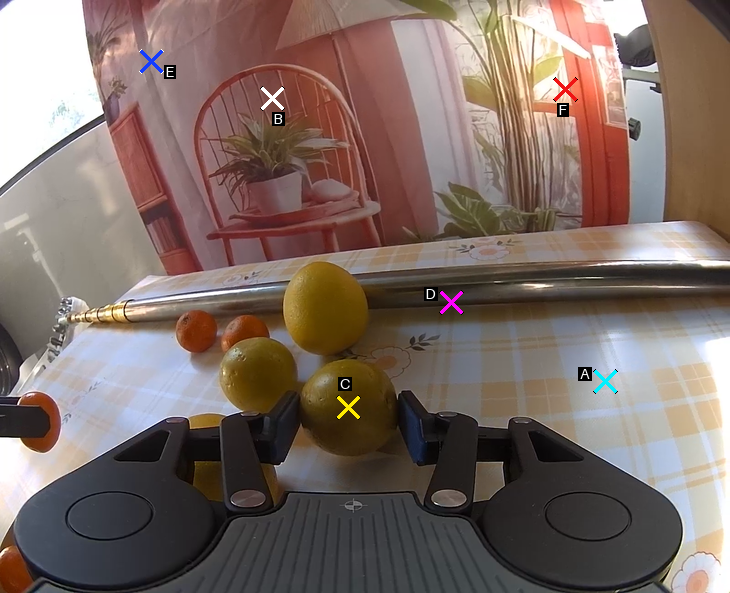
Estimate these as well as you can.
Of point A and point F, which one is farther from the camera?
It would be point F.
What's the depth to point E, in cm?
Maybe 54.1 cm.
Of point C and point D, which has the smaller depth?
That's point C.
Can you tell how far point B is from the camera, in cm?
Point B sits about 55.5 cm away.
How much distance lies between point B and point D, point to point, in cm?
About 57.8 cm apart.
